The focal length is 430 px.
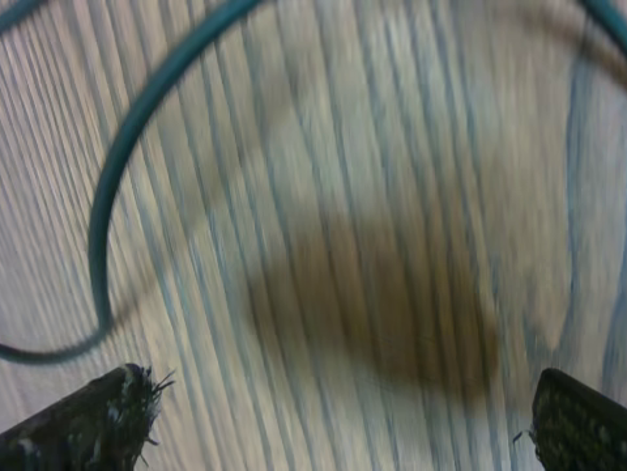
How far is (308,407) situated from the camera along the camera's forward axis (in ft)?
0.460

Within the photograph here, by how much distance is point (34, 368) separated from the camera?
18.8 cm

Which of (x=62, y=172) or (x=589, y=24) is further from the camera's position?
(x=62, y=172)

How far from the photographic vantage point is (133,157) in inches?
5.65

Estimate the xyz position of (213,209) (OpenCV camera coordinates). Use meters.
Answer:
(-0.031, -0.008, 0.136)

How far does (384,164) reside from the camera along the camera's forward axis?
11.3 centimetres

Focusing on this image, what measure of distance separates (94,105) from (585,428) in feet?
0.528

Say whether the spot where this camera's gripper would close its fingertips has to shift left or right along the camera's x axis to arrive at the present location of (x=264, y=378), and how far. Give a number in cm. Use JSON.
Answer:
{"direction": "left", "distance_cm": 2.4}

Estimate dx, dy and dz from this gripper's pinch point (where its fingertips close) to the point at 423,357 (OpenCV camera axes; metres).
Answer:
(0.025, 0.001, 0.026)

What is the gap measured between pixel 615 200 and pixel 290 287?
9.0 centimetres

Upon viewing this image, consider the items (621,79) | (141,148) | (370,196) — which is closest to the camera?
(621,79)

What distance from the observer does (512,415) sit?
0.377 ft

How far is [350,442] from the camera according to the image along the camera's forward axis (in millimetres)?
137

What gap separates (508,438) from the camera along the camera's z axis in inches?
4.60

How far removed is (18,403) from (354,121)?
0.643 ft

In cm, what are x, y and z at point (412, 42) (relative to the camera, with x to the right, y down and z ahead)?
(2.5, -4.8, 10.3)

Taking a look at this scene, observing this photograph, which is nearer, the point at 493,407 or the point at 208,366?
the point at 493,407

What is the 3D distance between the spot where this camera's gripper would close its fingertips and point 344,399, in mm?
44

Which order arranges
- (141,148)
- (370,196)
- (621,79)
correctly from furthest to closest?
(141,148)
(370,196)
(621,79)

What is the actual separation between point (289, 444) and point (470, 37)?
137 millimetres

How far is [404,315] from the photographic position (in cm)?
12.0

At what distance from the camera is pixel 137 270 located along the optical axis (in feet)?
0.505

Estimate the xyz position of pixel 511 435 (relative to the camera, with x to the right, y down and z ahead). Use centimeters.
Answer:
(5.7, 5.7, 11.6)

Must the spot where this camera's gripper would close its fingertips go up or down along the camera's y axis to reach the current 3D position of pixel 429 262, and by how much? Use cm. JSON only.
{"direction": "up", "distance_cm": 2.7}

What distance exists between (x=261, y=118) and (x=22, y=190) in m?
0.104

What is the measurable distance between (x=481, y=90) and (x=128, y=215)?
11.9 cm

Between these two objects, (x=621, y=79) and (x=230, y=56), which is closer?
(x=621, y=79)
